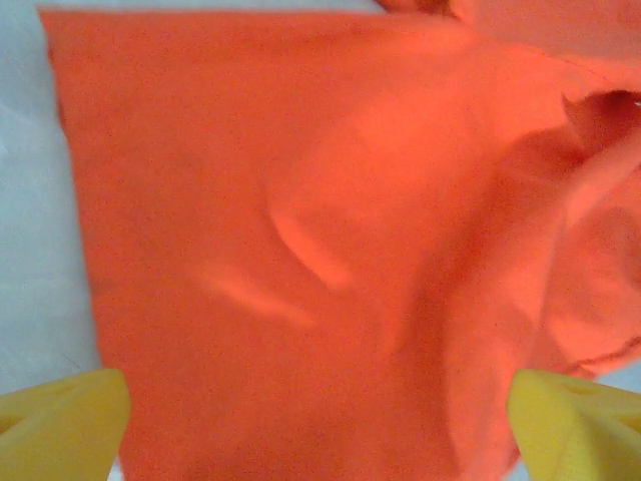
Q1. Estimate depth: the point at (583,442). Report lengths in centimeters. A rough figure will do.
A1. approximately 7 cm

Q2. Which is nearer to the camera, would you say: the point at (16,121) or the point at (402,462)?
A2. the point at (16,121)

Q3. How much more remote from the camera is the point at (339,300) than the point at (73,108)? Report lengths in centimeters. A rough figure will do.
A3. approximately 5 cm

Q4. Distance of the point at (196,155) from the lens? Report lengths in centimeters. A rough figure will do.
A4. approximately 20 cm

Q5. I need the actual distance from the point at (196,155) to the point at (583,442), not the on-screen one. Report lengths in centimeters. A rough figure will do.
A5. approximately 18 cm

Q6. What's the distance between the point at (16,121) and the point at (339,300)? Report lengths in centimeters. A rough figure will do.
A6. approximately 17 cm

